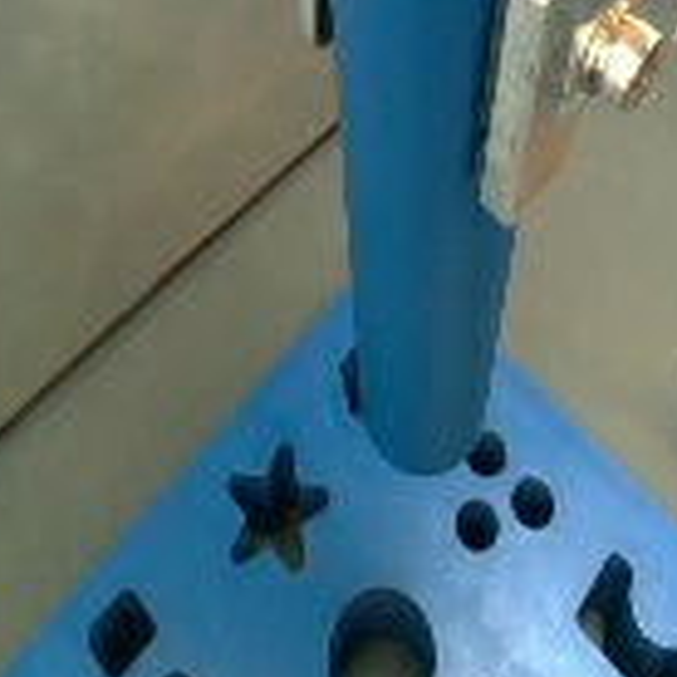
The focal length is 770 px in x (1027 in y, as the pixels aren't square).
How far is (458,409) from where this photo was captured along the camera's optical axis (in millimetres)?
206

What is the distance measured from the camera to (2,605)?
0.38 meters

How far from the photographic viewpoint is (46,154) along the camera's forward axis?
0.41 m

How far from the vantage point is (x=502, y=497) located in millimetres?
342

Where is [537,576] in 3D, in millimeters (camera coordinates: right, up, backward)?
(84, -74, -327)

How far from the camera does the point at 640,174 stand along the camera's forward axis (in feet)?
1.58

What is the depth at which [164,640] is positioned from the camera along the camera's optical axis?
12.71 inches

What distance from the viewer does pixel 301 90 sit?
479 mm

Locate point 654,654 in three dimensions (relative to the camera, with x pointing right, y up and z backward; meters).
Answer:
(0.130, -0.097, -0.319)

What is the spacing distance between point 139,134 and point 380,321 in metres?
0.29

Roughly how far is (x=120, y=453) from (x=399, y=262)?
0.29m

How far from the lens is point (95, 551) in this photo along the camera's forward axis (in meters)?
0.39

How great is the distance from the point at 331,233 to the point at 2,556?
0.713ft

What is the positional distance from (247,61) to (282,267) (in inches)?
3.81

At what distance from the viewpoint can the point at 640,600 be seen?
1.052 ft

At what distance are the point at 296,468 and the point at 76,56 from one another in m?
0.21

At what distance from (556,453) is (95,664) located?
20.6 cm

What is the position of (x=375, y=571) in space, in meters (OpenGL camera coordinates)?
(0.016, -0.073, -0.331)

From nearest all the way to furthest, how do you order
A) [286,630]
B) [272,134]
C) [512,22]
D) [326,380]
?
[512,22] < [286,630] < [326,380] < [272,134]

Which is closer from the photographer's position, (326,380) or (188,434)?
(326,380)

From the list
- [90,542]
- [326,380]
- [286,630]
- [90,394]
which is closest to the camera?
[286,630]

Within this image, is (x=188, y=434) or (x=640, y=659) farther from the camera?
(x=188, y=434)
